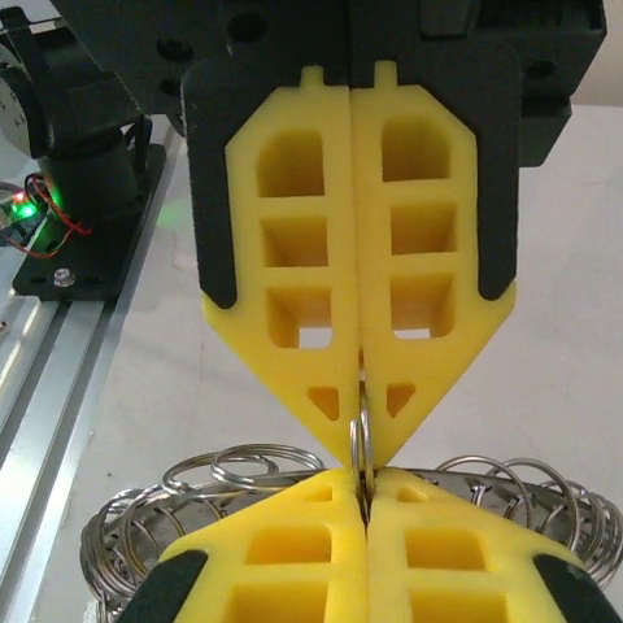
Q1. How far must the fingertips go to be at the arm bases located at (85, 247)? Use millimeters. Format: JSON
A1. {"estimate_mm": 352}

